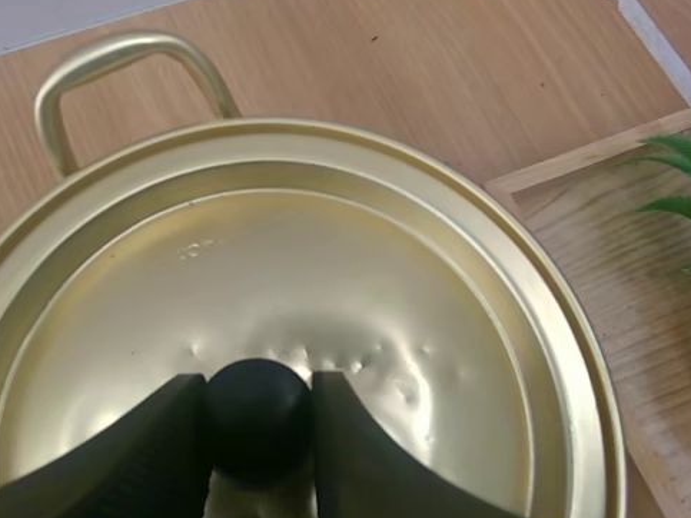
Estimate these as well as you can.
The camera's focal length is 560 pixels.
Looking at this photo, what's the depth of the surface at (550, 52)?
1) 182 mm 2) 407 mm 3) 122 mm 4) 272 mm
4
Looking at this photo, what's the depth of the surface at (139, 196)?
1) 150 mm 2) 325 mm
1
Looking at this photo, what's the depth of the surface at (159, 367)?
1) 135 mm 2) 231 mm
1
